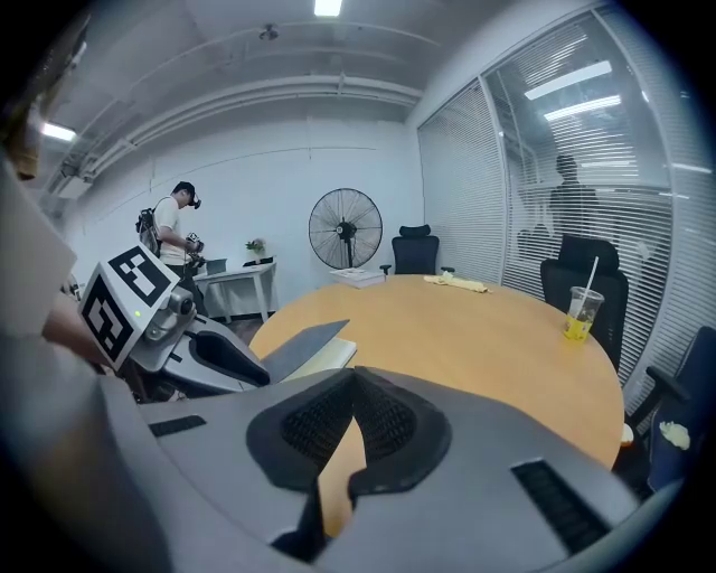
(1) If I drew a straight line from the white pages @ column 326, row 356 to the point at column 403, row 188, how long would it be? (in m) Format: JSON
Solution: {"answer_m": 2.300}
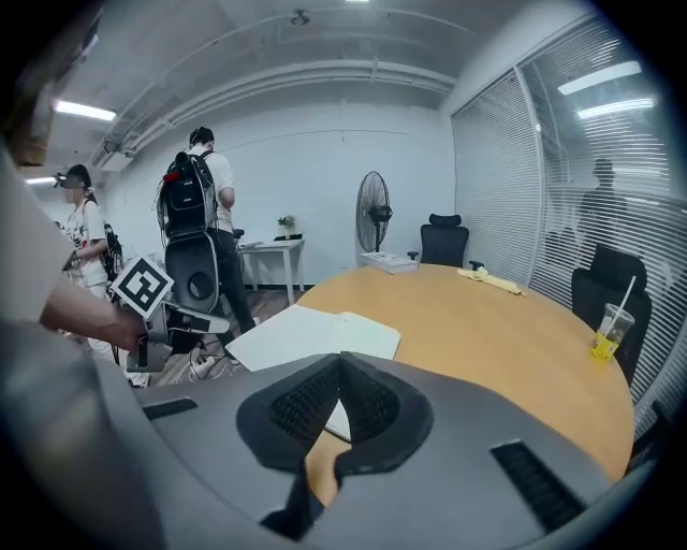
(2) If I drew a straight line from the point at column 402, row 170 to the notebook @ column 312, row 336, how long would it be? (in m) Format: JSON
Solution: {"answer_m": 2.179}
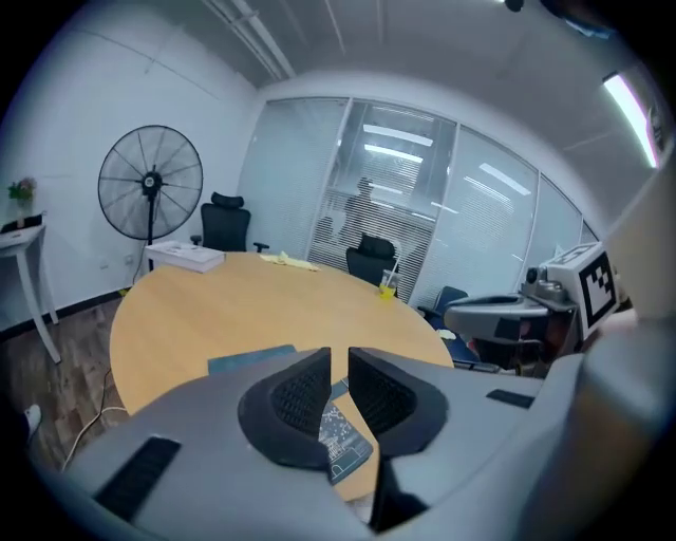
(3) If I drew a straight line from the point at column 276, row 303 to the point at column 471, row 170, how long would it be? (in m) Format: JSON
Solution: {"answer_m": 1.857}
